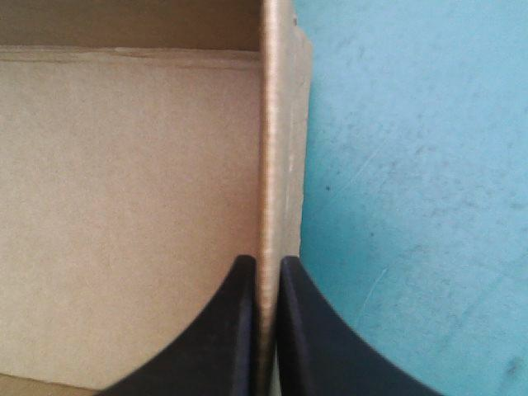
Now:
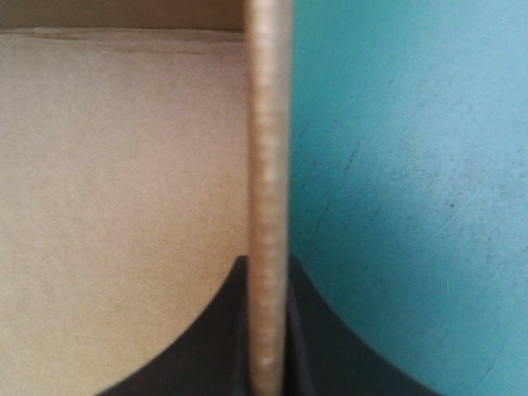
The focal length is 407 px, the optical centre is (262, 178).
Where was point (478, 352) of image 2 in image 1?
hidden
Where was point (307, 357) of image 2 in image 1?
on the gripper
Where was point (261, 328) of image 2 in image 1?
moved
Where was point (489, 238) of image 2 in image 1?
[371, 232]
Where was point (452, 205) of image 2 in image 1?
[327, 187]
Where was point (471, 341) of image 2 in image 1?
hidden
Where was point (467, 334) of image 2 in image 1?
hidden
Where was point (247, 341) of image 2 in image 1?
on the gripper
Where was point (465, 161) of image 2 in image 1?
[348, 124]
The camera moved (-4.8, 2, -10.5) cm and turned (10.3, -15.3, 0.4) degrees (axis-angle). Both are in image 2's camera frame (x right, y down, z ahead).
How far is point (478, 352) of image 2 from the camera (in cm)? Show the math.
Match in image 1: hidden, so can't triangulate
Depth ≈ 26.8 cm
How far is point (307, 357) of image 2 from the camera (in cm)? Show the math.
Match in image 1: it moves with the camera, so can't triangulate
Depth ≈ 7.1 cm
